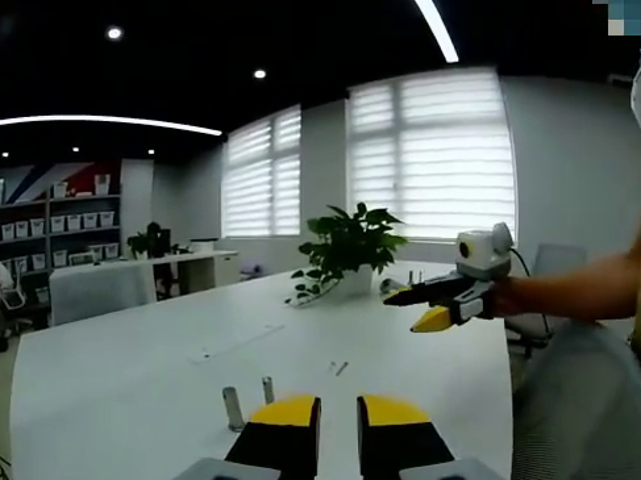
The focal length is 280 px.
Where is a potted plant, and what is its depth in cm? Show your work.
Position in the image: (357, 243)
Edge pixels: (306, 255), (405, 240)
Size in pixels = sqrt((405 - 306)**2 + (255 - 240)**2) = 100 px
Real size ~ 36.5 cm
Distance from the camera = focal length * real size / size in pixels = 280 * 36.5 / 100 = 102.2 cm
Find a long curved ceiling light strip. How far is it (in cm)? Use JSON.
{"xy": [163, 124], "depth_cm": 293.4}
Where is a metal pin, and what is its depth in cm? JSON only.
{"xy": [230, 397], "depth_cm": 31.5}
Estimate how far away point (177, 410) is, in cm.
34.4
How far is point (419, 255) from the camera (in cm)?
254.9
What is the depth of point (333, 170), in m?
2.95
